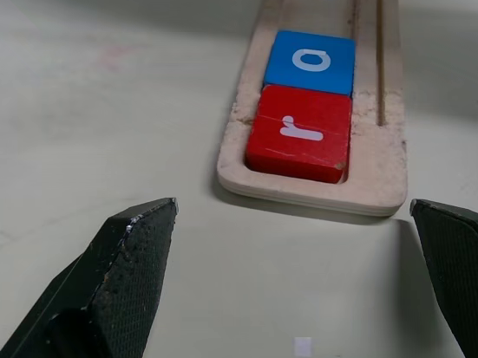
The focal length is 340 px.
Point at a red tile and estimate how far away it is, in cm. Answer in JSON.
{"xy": [299, 136], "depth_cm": 11.1}
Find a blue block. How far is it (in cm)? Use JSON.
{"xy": [307, 61], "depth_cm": 12.9}
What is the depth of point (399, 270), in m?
0.10
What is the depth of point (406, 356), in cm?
8.8
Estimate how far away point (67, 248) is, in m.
0.10
